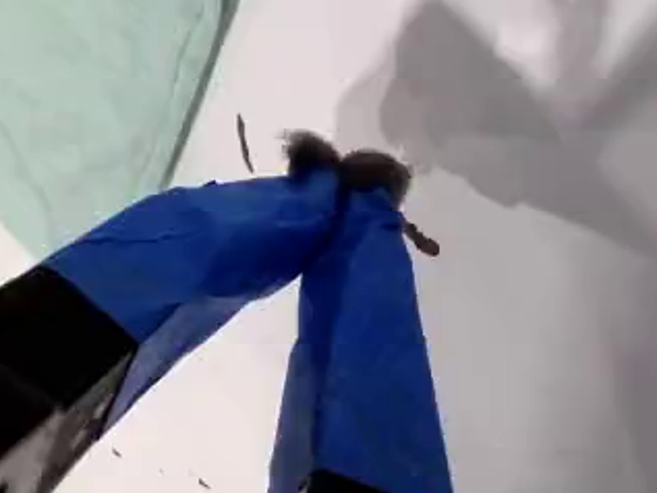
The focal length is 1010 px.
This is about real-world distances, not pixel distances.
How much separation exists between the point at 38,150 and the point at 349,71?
0.379 ft

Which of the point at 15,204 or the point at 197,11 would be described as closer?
the point at 197,11

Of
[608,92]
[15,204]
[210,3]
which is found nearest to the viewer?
[608,92]

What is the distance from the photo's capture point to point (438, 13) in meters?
0.172

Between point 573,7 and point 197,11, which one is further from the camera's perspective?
point 197,11

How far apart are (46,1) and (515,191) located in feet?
0.456

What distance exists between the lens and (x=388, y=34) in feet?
0.593

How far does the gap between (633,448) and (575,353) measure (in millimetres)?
18

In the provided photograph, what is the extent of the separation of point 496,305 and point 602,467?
3.2cm

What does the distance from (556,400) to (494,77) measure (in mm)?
56

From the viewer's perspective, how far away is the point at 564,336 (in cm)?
16.9

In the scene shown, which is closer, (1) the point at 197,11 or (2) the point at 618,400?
(2) the point at 618,400

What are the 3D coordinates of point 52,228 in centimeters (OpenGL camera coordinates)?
(-7.5, 0.5, -27.6)

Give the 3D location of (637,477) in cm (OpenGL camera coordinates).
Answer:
(5.0, -3.8, -16.5)

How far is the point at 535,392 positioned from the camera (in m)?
0.176

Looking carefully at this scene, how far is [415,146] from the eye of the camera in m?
0.182

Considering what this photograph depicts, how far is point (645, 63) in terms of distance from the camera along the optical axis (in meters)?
0.149

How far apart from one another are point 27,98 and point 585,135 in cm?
16.4

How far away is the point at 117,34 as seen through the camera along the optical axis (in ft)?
0.769

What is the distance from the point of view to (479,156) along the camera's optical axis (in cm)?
17.3

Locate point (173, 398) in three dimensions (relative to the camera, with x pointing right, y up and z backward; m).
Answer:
(-0.039, -0.038, -0.254)

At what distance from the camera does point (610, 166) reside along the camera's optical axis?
0.157m

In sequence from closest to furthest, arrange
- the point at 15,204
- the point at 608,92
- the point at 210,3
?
1. the point at 608,92
2. the point at 210,3
3. the point at 15,204
